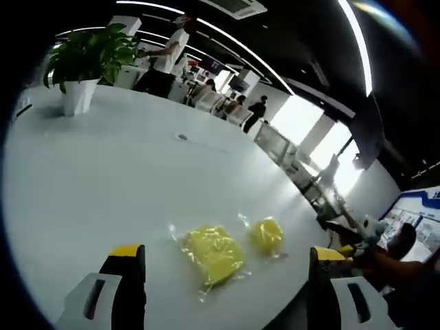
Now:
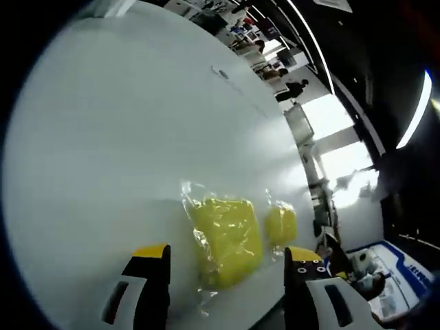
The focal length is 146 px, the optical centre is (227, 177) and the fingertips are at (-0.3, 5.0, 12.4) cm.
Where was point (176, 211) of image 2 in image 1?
[170, 245]
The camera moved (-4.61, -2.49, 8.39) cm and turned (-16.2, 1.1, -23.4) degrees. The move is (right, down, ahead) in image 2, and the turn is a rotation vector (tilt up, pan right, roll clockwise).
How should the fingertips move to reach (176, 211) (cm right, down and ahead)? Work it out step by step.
In image 1: (170, 245)
Lens distortion: too large to triangulate
Depth ≈ 13.4 cm
Right of the camera ≈ -5.0 cm
Down from the camera ≈ 3.3 cm
From the fingertips = (right, down, depth) - fingertips = (-5.0, 3.3, 13.4) - (-0.3, 5.0, 12.4) = (-4.7, -1.7, 1.0) cm
Between the fingers? maybe
